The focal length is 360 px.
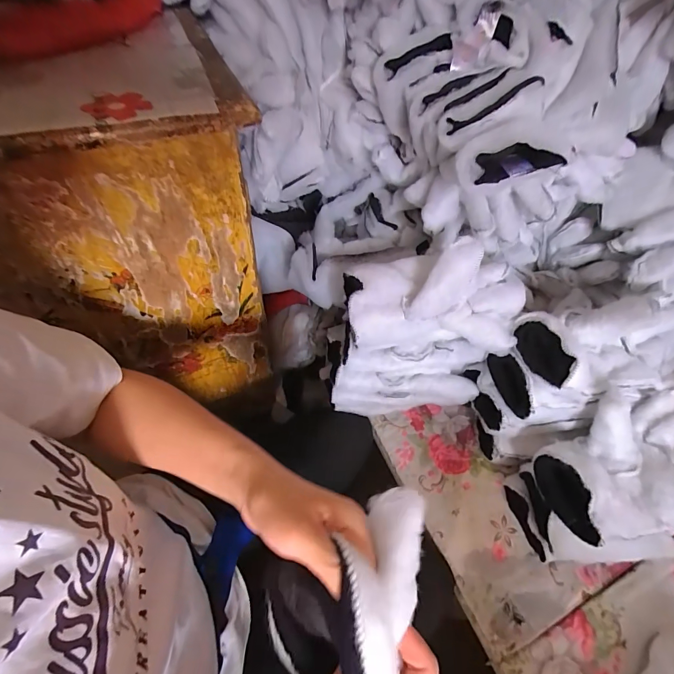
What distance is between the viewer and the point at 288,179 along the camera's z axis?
0.508m

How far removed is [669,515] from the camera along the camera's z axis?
0.416 m

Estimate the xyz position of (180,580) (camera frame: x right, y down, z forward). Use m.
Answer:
(-0.143, 0.222, 0.333)

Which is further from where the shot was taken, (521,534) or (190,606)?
(521,534)

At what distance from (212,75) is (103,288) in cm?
24.7

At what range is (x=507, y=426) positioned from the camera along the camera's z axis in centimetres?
49.0

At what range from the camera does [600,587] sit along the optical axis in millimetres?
482

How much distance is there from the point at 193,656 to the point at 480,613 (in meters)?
0.349

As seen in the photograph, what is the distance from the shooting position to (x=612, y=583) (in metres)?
0.485

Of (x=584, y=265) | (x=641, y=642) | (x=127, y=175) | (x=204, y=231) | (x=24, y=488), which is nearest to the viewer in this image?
(x=24, y=488)

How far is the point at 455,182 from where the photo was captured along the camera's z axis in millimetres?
474

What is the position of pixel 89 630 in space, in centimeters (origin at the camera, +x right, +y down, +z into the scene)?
(-14.1, 16.7, 20.7)

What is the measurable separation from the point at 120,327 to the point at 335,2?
45.3cm

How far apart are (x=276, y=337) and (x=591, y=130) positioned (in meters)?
0.536

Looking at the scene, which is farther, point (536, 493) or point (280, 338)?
point (280, 338)

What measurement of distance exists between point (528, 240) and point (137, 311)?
0.529m

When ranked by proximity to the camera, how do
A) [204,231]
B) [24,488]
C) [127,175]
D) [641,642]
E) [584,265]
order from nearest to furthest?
[24,488] → [127,175] → [204,231] → [641,642] → [584,265]

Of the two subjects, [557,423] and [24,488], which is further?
[557,423]

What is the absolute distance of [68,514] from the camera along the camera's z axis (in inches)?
8.69

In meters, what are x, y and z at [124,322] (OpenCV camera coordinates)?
(-0.264, -0.018, 0.452)

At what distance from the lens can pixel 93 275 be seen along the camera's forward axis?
0.385m

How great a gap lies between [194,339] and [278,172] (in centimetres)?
26.0

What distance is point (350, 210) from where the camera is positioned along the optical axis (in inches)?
26.47
